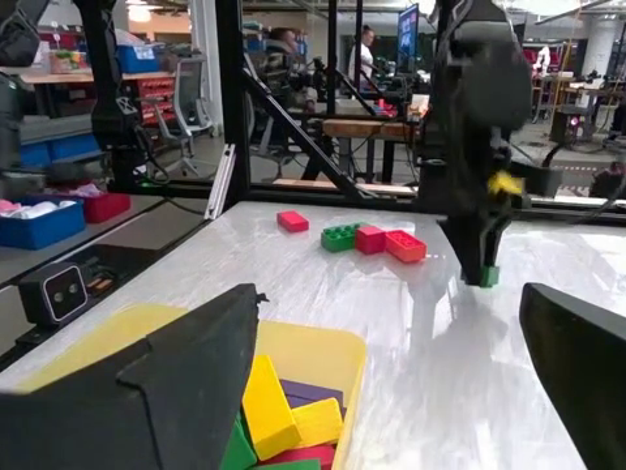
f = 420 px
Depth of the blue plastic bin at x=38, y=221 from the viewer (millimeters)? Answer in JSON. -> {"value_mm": 2565}
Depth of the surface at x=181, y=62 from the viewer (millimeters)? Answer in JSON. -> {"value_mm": 3614}
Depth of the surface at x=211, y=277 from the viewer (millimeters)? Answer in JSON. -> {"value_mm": 534}
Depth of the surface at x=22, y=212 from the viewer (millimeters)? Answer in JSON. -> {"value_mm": 2643}
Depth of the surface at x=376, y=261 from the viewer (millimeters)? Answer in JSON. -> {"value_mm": 569}
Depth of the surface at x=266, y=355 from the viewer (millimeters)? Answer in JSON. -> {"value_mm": 299}
